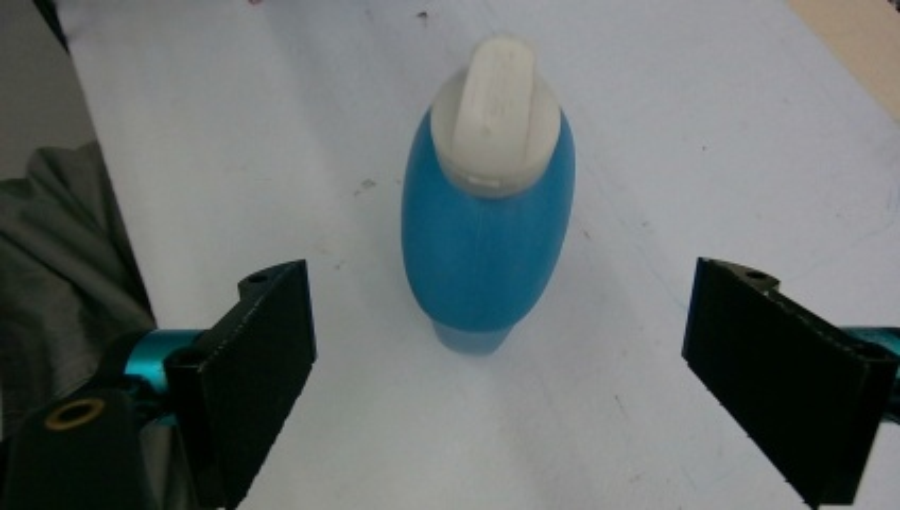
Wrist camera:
1. For my lab report, what is the width of the white cap?
Approximately 31 millimetres.
2. What's the 3D distance the white cap @ 495,109 to the blue bottle @ 489,185?
Approximately 18 millimetres.
